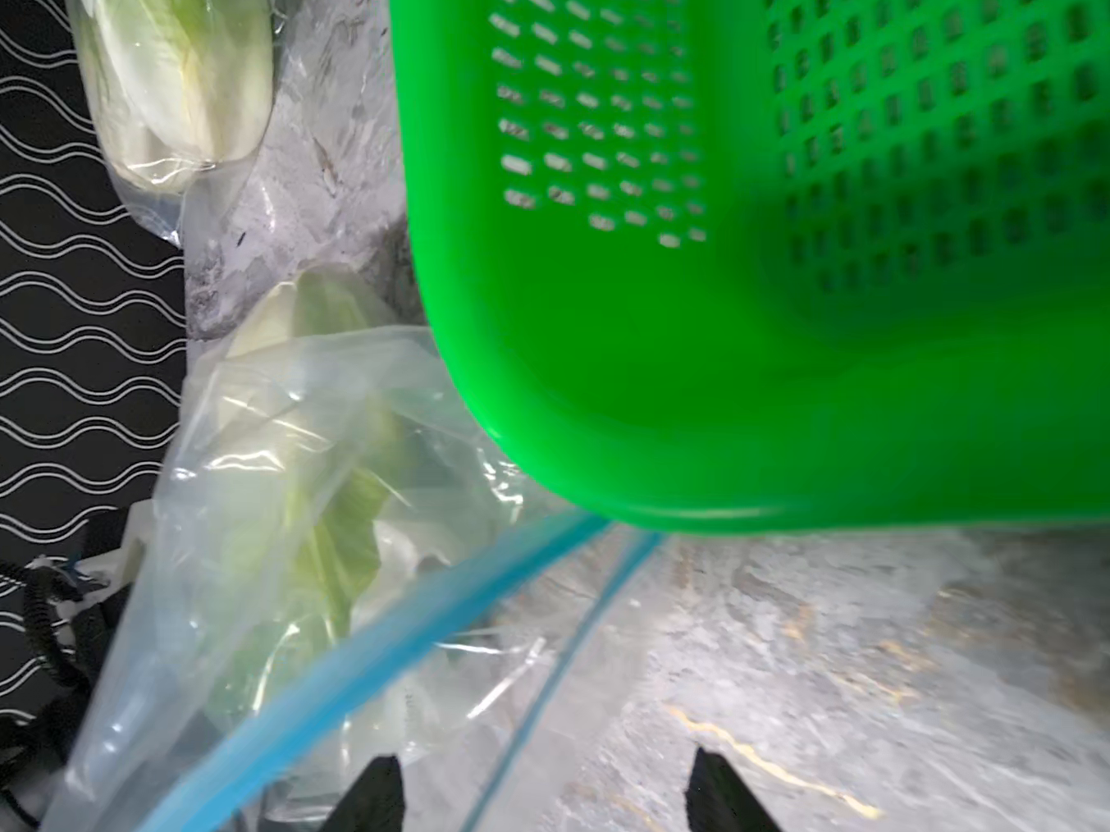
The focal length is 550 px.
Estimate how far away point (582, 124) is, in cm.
14.5
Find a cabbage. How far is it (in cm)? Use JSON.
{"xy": [173, 53], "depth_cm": 33.6}
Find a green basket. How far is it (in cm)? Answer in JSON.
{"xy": [895, 258], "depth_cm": 14.3}
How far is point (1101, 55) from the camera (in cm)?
11.6
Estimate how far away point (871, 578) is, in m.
0.149
